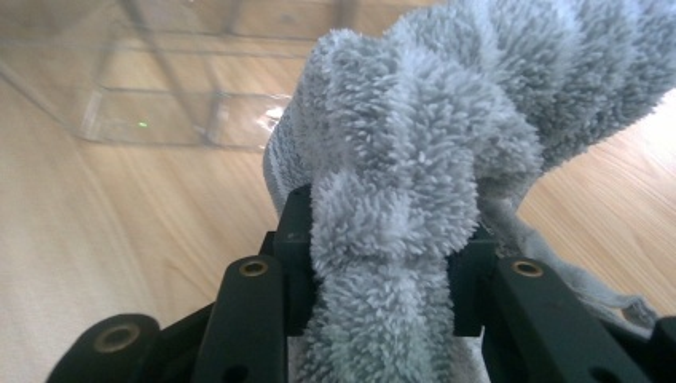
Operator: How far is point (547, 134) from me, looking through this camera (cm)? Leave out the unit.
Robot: 8.2
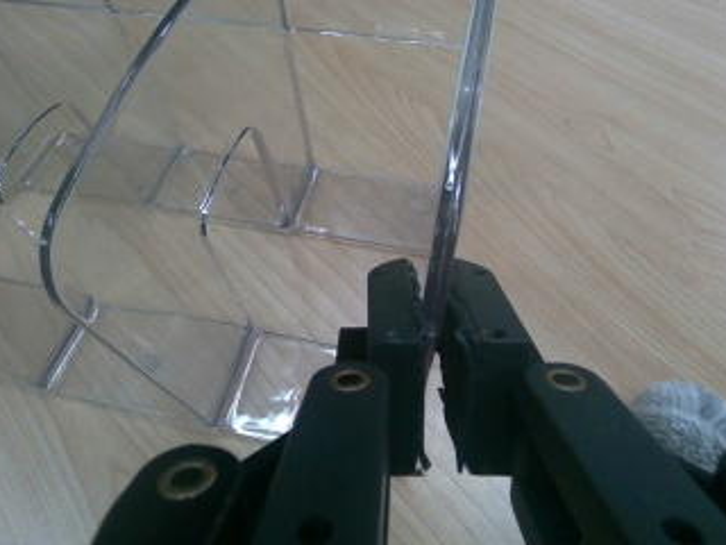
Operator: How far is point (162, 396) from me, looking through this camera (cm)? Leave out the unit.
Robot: 21.1
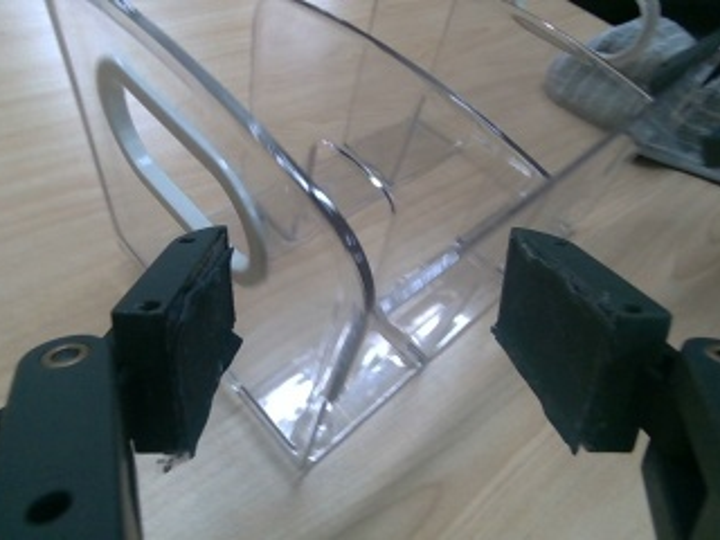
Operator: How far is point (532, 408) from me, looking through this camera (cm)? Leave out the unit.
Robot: 23.7
